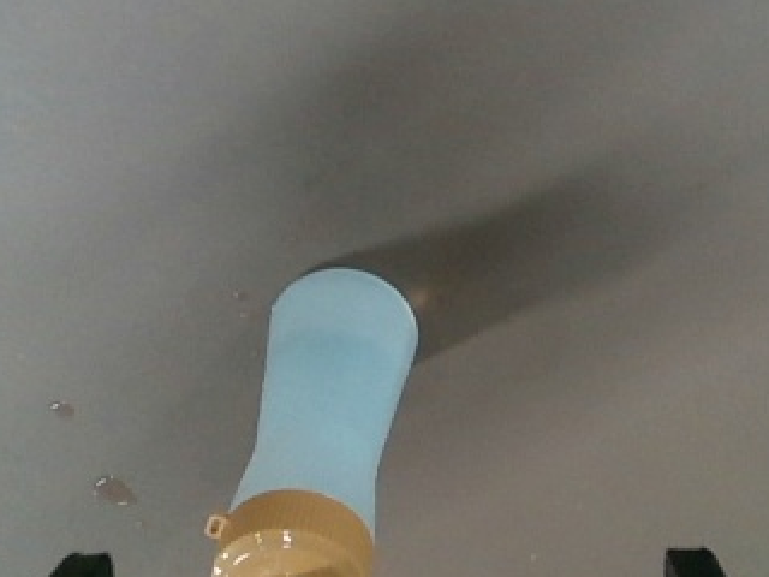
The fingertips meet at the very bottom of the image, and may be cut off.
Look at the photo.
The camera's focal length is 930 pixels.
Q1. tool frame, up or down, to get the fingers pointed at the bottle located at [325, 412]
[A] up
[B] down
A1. B

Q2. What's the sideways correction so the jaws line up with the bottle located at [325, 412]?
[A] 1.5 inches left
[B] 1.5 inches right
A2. A

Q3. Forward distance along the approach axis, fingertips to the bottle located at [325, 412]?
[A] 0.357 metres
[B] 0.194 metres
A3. B

